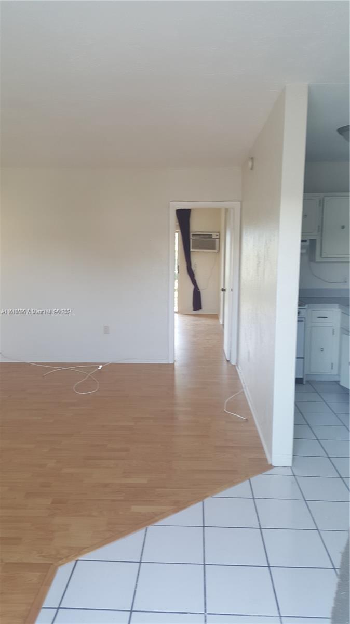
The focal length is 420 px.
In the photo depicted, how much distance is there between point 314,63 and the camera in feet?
7.29

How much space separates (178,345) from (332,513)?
4289mm

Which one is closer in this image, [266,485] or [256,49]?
[256,49]

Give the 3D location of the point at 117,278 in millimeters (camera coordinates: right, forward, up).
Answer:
(-725, 5285, 419)

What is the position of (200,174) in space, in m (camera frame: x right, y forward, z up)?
(0.30, 5.11, 1.66)

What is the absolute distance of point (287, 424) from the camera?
110 inches

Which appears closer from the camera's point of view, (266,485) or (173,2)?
(173,2)

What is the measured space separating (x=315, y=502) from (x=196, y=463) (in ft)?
2.68

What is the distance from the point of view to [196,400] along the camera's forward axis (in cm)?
414

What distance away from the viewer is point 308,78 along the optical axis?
7.95 feet

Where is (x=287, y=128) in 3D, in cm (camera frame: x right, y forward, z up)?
(68, 253, 110)

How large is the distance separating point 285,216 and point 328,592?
6.43ft

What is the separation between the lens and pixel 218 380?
15.7 feet

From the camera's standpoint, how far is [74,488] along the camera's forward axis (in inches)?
103

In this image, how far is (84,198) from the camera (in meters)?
5.17

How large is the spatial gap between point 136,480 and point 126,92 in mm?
2435

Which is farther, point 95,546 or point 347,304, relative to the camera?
point 347,304

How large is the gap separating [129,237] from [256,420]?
2.79 m

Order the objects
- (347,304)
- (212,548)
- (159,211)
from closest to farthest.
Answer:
(212,548), (347,304), (159,211)

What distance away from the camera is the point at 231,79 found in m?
2.43

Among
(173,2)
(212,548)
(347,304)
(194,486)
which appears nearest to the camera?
(173,2)

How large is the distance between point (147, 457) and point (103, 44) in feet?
8.23

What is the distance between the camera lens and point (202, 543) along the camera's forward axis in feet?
6.92
